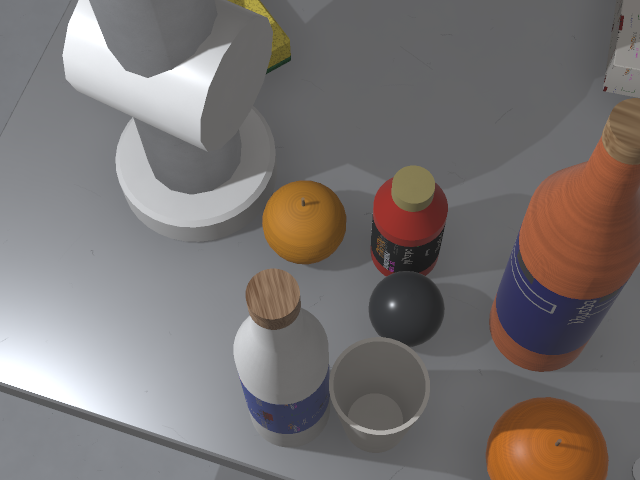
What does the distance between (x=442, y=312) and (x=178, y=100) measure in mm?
252

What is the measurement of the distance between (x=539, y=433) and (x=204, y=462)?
1.05 m

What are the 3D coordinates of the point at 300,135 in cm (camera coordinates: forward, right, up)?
(89.3, -1.6, 8.7)

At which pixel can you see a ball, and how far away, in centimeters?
(406, 308), 76.9 centimeters

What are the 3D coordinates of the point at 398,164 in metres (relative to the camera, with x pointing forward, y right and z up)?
(0.880, 0.065, 0.062)

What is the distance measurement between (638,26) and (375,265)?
29.9 centimetres

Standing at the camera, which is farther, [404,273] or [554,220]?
[404,273]

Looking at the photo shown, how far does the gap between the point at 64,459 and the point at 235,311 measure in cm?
96.8

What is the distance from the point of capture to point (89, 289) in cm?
83.8

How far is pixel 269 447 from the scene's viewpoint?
0.78 meters

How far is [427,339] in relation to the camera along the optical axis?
78.7 centimetres

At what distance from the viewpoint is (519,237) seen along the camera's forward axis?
2.246 ft

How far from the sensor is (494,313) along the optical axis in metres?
0.79

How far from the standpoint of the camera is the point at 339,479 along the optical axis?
0.77m

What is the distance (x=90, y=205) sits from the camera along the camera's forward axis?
86.9 cm

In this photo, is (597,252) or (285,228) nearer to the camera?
(597,252)

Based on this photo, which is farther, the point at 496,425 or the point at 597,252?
the point at 496,425

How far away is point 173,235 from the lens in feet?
2.77

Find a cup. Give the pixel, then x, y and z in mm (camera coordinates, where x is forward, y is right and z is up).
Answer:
(378, 392), at (794, 44, -113)
